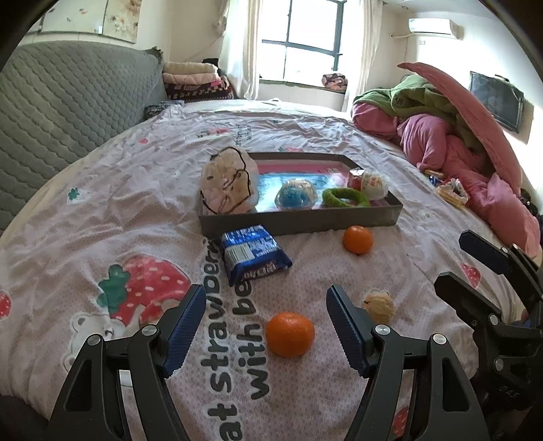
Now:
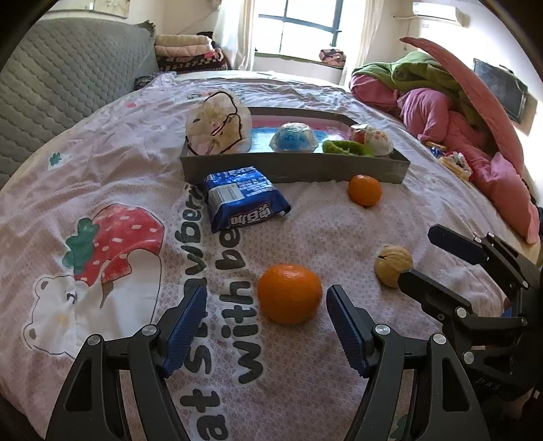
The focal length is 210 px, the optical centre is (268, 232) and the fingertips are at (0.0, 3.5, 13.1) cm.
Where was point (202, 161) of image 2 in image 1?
[217, 220]
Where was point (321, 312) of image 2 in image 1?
[314, 347]
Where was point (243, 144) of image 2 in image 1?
[252, 197]
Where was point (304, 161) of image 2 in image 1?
[305, 217]
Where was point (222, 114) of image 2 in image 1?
[231, 168]
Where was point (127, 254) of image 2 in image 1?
[161, 302]
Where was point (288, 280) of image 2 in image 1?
[289, 322]
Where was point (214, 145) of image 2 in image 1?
[226, 201]
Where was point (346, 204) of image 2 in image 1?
[340, 254]
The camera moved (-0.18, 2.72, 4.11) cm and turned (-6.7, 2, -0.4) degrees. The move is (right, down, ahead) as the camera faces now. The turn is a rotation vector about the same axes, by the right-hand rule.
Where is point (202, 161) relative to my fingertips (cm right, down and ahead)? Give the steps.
Same point in image 1: (217, 220)
Lens distortion: too large to triangulate
Depth ≈ 19.2 cm
Right of the camera ≈ -6.6 cm
Down from the camera ≈ -7.0 cm
From the fingertips = (right, down, depth) - fingertips = (-6.6, -7.0, 19.2) - (0.0, 3.5, 13.1) = (-6.6, -10.5, 6.1) cm
If I closed now, would that point be between the fingertips? no
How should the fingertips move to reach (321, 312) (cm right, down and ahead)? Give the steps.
Same point in image 1: (314, 347)
Lens distortion: too large to triangulate
Depth ≈ 12.6 cm
Right of the camera ≈ 3.4 cm
Down from the camera ≈ 5.2 cm
From the fingertips = (right, down, depth) - fingertips = (3.4, 5.2, 12.6) - (0.0, 3.5, 13.1) = (3.4, 1.7, -0.5) cm
If I closed now, would that point be between the fingertips? maybe
